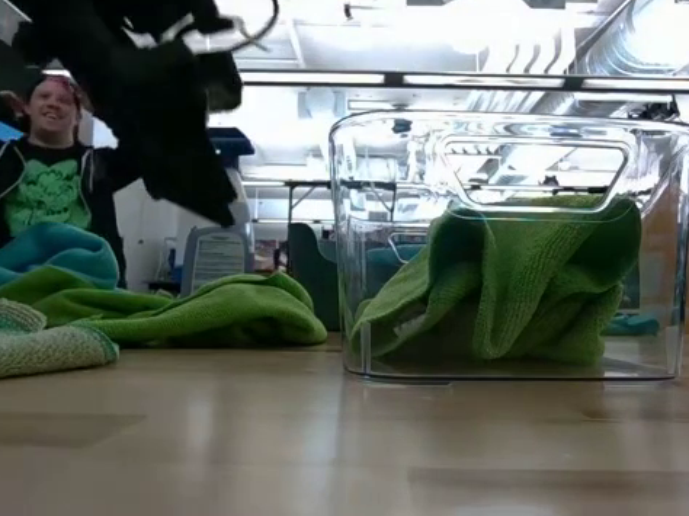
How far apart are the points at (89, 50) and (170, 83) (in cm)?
8.2
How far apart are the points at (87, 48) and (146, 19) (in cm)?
5.0
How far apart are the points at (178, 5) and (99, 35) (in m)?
0.065
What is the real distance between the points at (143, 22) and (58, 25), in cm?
5.9
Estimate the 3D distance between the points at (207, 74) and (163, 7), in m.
0.061
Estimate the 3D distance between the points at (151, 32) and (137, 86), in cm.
14.6
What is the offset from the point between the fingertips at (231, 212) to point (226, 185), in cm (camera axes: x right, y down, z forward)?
0.4, -1.8, -2.7
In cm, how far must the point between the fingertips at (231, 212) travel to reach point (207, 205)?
3.7
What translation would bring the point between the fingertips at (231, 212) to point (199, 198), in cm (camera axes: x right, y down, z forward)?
-3.4, -1.4, 2.4
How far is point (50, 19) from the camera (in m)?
0.359
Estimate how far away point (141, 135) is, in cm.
32.3
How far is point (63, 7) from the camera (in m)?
0.360
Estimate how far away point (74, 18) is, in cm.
36.0
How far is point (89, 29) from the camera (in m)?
0.360
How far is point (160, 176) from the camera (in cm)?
40.8
